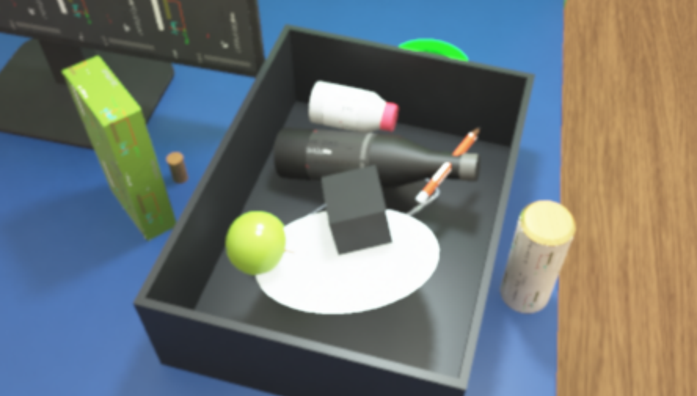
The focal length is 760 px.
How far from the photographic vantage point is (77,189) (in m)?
0.911

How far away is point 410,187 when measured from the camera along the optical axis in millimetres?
894

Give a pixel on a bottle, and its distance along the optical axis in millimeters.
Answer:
(364,150), 838 millimeters

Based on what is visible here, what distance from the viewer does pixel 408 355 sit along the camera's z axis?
0.766 metres

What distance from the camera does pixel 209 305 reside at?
2.644 ft

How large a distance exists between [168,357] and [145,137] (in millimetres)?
217

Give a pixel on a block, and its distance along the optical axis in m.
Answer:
(357, 211), 0.738 m

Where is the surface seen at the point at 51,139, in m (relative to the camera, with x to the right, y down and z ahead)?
(-0.364, -0.071, 0.951)

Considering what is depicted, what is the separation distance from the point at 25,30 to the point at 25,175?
173 mm

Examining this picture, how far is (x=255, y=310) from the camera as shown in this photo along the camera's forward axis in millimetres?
802

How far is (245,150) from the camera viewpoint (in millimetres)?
850

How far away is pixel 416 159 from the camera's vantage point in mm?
827

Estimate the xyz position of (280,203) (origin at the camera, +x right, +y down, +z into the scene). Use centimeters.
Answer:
(-8.0, 0.7, 89.1)

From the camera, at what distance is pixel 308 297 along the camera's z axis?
694 millimetres
